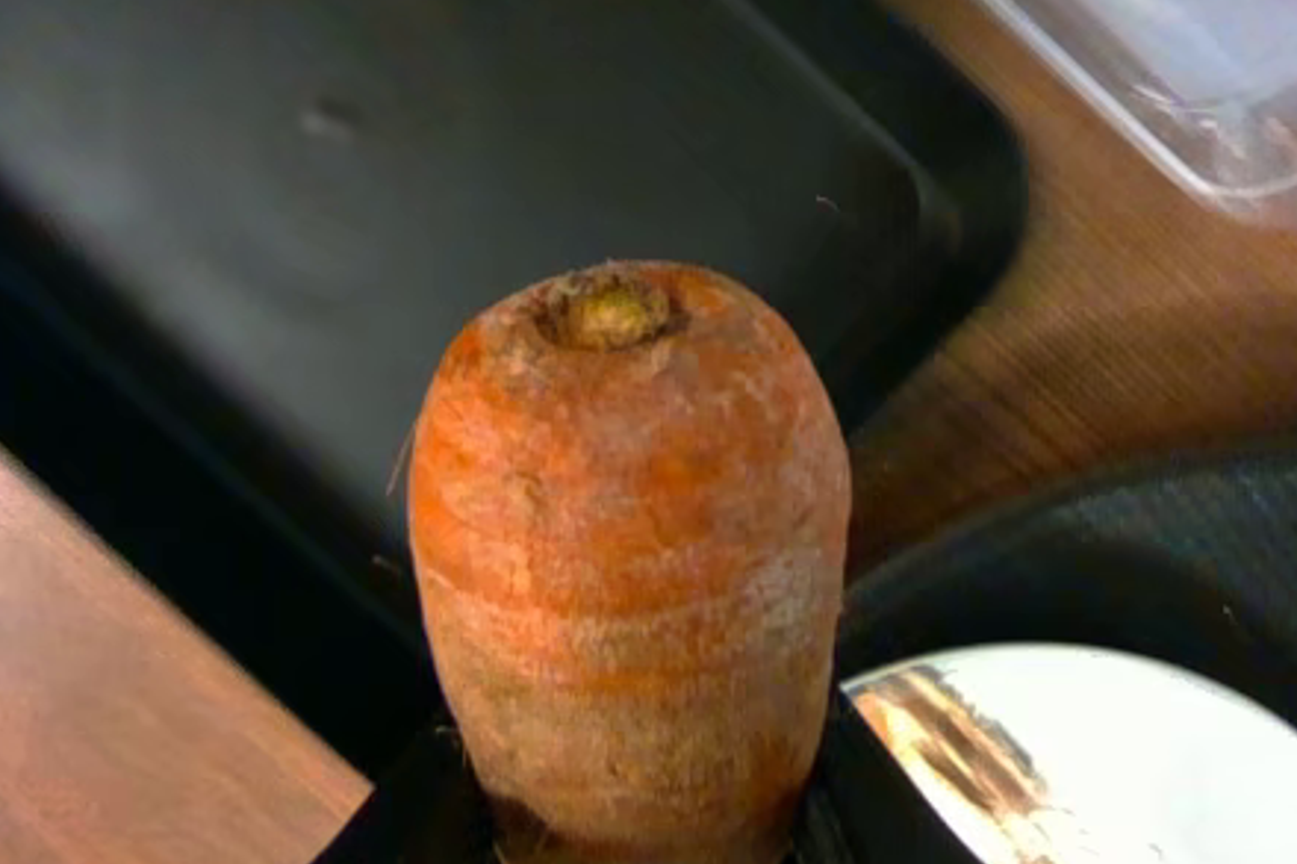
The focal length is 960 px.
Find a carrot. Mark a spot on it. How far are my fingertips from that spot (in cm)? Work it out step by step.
Where the fingertips would meet: pixel (646, 707), depth ~ 9.5 cm
Carrot: pixel (629, 455), depth ~ 6.4 cm
Ahead = object depth - fingertip depth = 6.4 - 9.5 = -3.1 cm
Right of the fingertips ~ -0.1 cm
Down from the fingertips ~ -2.8 cm
Distance = sqrt(ahead**2 + right**2 + down**2) = sqrt((-3.1)**2 + (-0.1)**2 + (-2.8)**2) = 4.2 cm
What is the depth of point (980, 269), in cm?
22.4
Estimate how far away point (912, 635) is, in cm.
22.9
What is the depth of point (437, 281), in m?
0.23
